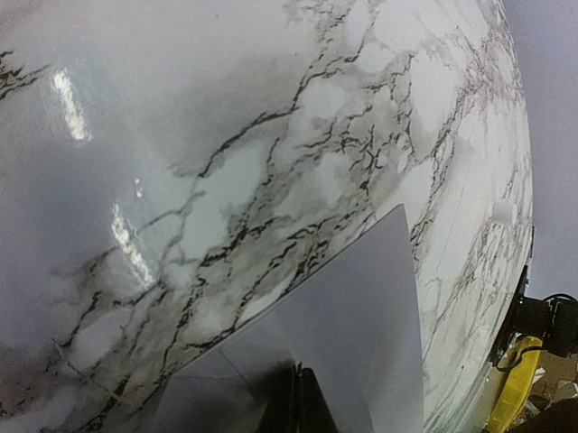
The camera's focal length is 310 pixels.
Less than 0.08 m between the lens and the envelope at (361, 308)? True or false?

False.

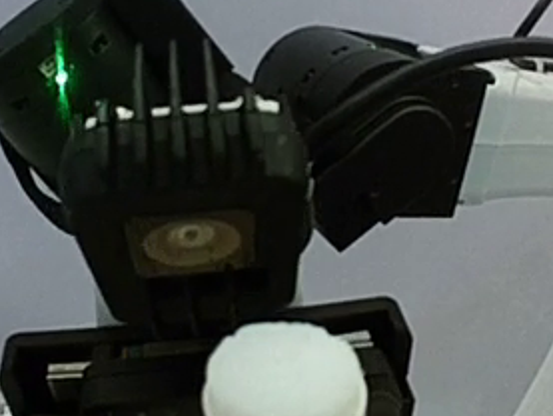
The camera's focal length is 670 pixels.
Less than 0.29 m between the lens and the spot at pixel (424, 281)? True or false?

False.

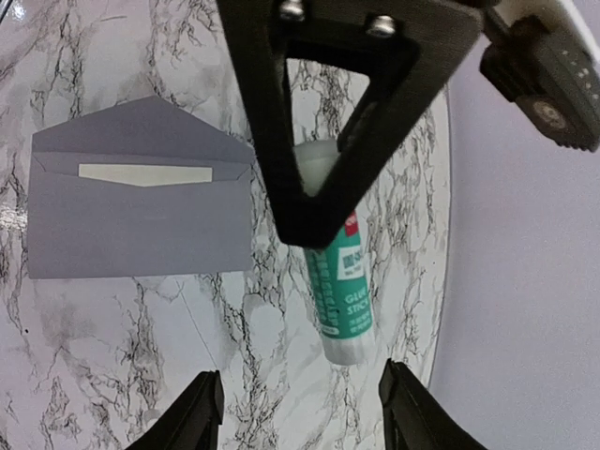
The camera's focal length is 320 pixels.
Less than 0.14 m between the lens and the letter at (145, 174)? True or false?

False.

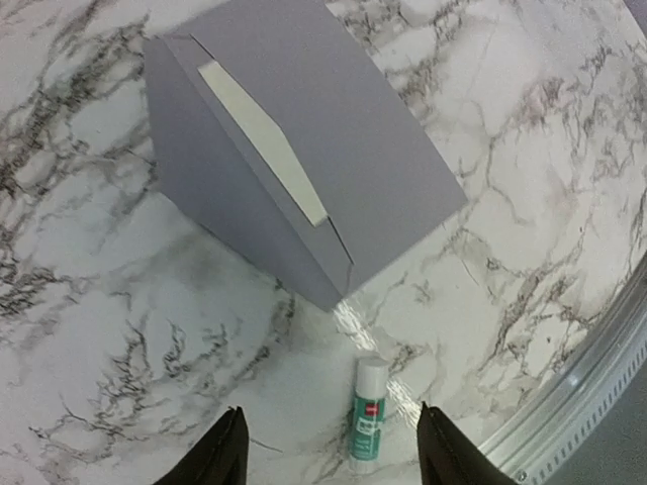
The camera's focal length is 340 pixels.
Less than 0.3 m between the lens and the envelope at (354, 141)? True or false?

True.

